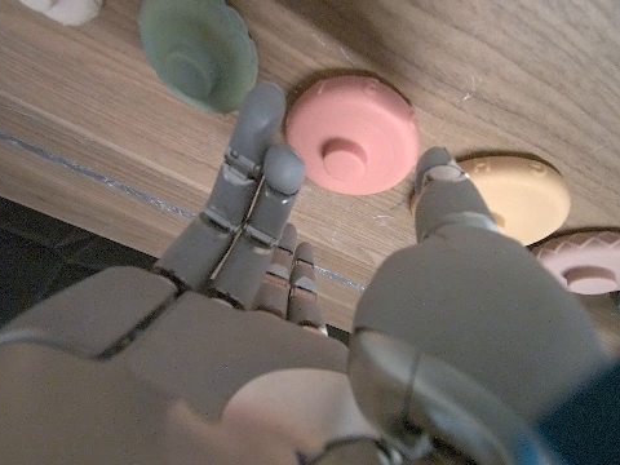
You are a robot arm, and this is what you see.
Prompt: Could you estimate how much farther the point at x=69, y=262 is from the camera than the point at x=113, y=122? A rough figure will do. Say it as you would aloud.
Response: ten inches

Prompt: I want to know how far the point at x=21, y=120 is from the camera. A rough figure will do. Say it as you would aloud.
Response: eleven inches

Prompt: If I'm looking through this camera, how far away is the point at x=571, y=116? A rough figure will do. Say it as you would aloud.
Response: six inches

